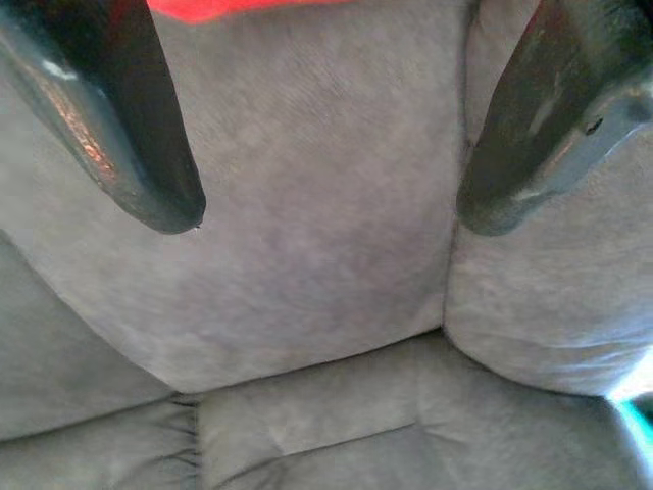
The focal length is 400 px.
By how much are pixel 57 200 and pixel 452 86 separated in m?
0.384

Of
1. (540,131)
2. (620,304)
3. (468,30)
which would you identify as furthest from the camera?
(620,304)

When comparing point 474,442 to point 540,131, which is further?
point 474,442

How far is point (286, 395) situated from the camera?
2.144ft

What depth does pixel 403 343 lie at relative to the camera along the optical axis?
0.657 meters

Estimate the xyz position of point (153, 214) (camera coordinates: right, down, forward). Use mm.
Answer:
(-36, -6, 83)

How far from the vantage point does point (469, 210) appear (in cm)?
9.6

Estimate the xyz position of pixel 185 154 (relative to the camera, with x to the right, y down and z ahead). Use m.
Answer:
(-0.032, -0.020, 0.089)

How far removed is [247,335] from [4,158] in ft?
1.081

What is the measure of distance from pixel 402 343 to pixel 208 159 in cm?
44.3

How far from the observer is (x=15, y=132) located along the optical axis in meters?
0.354

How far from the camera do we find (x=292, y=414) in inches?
25.28

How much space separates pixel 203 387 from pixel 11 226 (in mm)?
396

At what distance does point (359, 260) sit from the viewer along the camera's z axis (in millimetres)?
472

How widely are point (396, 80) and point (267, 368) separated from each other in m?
0.474

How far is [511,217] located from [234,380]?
2.147 ft

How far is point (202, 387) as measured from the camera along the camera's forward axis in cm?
67.7

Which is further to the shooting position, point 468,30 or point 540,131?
point 468,30

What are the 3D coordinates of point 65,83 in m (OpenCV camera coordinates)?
(-0.035, -0.021, 0.052)

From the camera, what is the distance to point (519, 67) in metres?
0.071

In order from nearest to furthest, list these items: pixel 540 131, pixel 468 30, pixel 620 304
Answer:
pixel 540 131 → pixel 468 30 → pixel 620 304

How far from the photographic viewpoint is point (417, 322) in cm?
62.5

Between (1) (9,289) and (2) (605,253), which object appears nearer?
(2) (605,253)
